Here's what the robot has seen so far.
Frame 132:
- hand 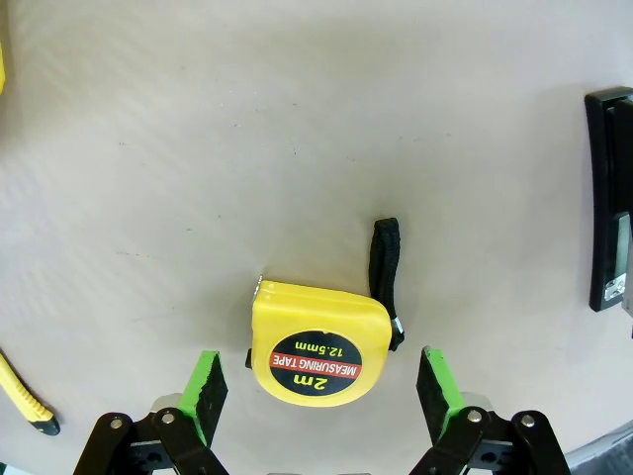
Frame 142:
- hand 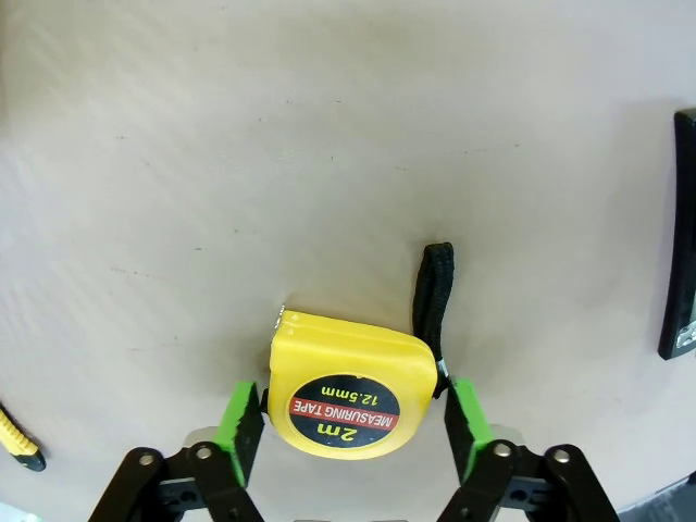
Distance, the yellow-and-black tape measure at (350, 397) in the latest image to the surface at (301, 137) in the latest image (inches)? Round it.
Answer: 3 in
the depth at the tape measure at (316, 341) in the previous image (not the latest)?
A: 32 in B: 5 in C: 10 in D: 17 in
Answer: B
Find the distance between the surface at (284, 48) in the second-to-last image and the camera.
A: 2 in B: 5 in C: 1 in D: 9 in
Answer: B
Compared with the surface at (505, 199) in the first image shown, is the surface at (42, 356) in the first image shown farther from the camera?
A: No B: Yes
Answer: B
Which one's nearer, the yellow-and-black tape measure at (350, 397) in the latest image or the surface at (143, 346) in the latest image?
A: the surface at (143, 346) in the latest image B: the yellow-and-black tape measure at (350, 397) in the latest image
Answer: B
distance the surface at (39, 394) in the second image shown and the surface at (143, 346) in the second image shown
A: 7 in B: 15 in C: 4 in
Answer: C
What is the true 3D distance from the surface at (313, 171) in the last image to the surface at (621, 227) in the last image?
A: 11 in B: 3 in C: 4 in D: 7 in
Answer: C
